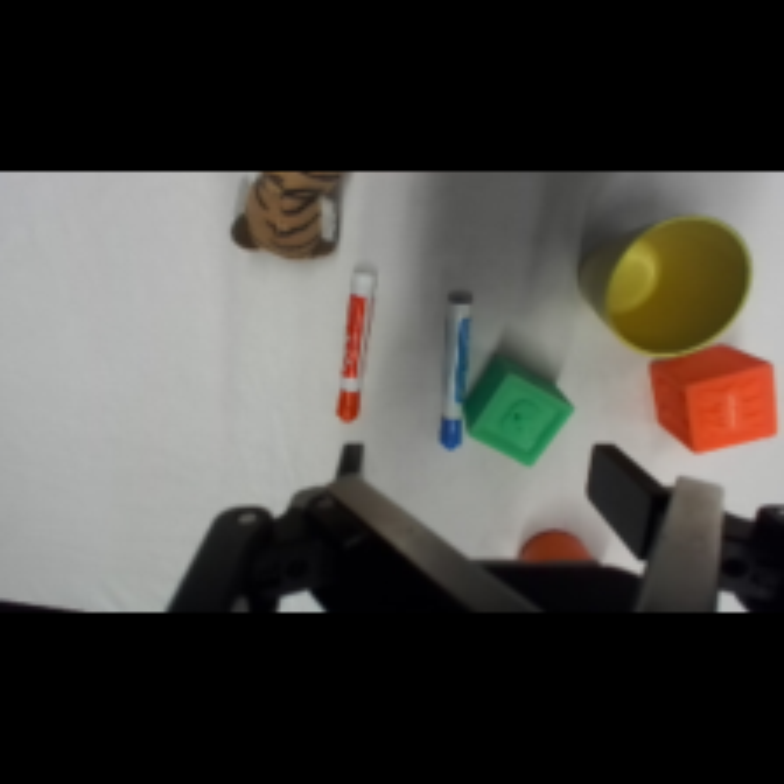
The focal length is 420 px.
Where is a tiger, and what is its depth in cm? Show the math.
Position in the image: (288, 211)
Opposite edges: (239, 215), (337, 215)
Span in pixels = 337 - 239 = 98 px
True span: about 6.4 cm
Depth = focal length * true span / span in pixels = 420 * 6.4 / 98 = 27.4 cm
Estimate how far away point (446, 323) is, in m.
0.333
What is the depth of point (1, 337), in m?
0.363
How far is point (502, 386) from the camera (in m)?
0.298
